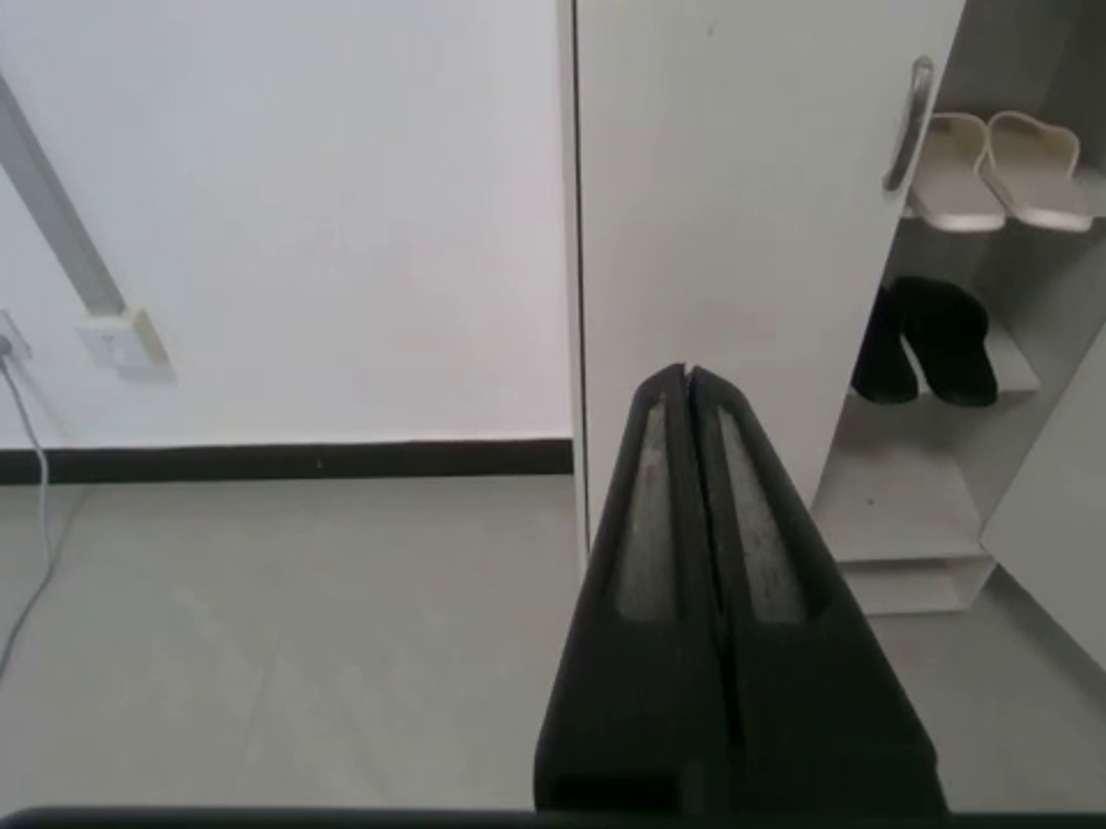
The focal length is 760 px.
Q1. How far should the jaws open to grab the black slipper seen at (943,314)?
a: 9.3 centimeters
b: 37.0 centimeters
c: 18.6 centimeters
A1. a

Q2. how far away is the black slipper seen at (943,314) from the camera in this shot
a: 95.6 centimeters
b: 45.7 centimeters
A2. a

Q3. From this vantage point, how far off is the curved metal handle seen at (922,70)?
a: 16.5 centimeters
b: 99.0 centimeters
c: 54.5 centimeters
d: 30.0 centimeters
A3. c

